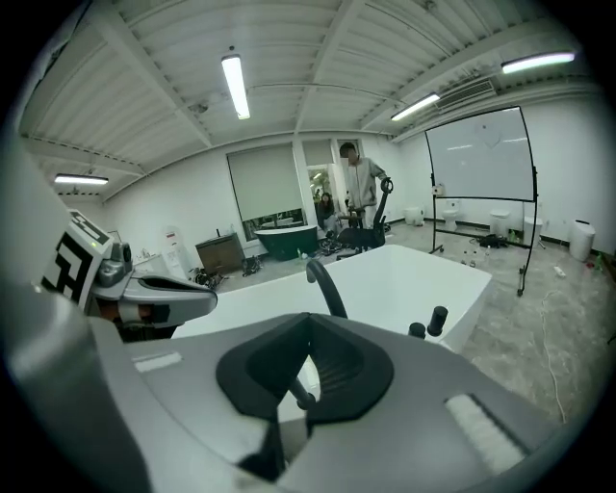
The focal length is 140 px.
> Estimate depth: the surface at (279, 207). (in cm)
Estimated at 320.4 cm.
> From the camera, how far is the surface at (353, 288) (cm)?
I'd say 94.1 cm.
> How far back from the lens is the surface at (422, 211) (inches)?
Roughly 121.1 in.
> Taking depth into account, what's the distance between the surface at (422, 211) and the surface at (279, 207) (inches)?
Roughly 136.9 in.
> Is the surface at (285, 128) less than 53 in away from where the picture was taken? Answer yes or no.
No
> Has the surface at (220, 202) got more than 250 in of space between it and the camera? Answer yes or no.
No
